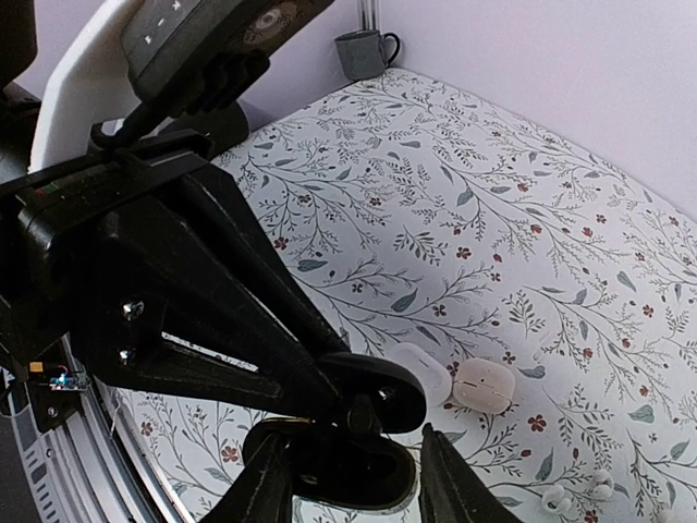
Judging by depth only, is the dark stub @ (362, 415) nearer to the viewer than point (485, 415)? yes
In this image, which is closer: the grey mug @ (365, 52) or point (217, 181)? point (217, 181)
Is distance camera to point (134, 132) smaller than 50 mm? no
what is distance of point (387, 432) to the camera
No need to be exact. 98 mm
Which has more distance from the camera: point (474, 381) or point (247, 467)? point (474, 381)
i need the depth for point (636, 374)
No need to be exact. 286 mm
How far apart, point to point, are point (636, 374) and the dark stub @ (362, 415)? No need to be exact. 353 mm
Length of the straight line joining point (387, 432) and the grey mug @ (365, 52)? No need to be exact. 698 mm
